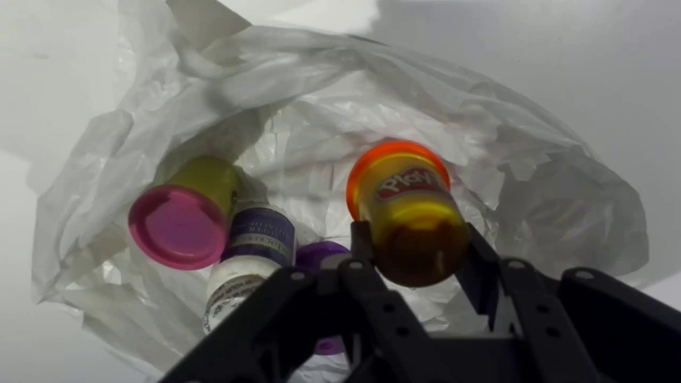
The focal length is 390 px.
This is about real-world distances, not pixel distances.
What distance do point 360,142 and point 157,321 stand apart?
0.163m

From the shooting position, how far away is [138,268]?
23.8 centimetres

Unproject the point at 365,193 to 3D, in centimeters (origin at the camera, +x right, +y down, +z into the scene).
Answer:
(1.1, 0.0, 17.4)

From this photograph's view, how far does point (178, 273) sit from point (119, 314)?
4.5cm

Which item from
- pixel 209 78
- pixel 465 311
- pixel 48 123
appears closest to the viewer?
pixel 209 78

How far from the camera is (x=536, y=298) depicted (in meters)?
0.101

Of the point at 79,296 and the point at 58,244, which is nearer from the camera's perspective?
the point at 58,244

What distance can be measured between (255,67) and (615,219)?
0.165 meters

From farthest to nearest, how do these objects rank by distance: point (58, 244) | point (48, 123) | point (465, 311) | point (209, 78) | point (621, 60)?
1. point (465, 311)
2. point (48, 123)
3. point (621, 60)
4. point (58, 244)
5. point (209, 78)

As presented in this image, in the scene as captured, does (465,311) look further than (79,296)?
Yes

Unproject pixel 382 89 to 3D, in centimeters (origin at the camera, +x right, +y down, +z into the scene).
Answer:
(1.7, -4.4, 16.5)

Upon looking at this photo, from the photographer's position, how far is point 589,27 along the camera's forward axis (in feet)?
0.653

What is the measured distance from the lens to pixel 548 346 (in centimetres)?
8.3

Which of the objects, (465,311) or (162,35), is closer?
(162,35)

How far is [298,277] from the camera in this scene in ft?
0.384

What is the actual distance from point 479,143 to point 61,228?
19.1 centimetres

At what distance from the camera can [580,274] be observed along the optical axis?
0.391 feet

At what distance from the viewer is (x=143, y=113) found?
161 mm

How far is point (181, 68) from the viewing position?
15.2cm

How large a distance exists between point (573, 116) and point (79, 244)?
0.263 metres

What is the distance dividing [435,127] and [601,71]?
4.17 inches

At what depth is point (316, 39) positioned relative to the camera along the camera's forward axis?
0.545ft

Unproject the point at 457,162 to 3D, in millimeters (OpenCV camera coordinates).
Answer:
(62, -17, 209)
